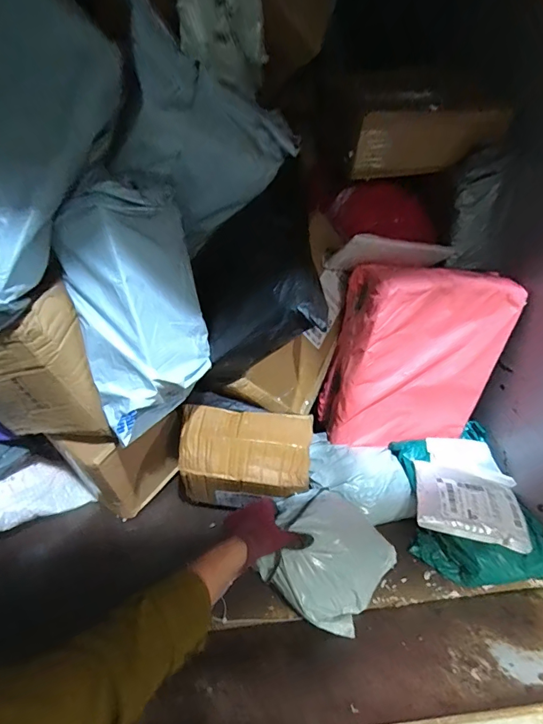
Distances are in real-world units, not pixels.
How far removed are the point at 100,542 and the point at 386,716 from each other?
524 mm

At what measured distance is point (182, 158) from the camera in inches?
23.19

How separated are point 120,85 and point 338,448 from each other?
58.3cm

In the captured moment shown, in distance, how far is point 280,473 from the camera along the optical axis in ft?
2.071

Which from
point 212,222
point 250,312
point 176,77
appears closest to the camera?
point 176,77

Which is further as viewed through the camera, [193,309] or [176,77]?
[193,309]

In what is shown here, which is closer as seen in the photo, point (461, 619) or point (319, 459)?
point (461, 619)

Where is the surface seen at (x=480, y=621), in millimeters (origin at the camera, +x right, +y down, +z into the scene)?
(294, 369, 570)

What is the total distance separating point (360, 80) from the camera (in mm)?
823

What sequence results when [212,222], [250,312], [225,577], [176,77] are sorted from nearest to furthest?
[225,577]
[176,77]
[250,312]
[212,222]

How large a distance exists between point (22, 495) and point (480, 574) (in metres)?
0.767

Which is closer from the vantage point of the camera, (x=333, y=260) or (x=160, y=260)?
(x=160, y=260)

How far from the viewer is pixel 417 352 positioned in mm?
731

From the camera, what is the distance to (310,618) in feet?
1.788

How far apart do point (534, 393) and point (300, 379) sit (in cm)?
35.6

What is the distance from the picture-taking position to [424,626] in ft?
1.821

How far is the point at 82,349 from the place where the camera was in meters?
0.539

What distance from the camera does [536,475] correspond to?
0.705 meters

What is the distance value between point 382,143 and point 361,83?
0.180 m

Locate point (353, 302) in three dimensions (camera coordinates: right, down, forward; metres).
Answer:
(0.125, -0.081, 0.752)

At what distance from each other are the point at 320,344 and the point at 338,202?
0.732 feet

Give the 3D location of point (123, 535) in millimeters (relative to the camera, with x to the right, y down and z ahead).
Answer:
(-273, 319, 694)

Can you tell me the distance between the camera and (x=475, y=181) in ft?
2.358
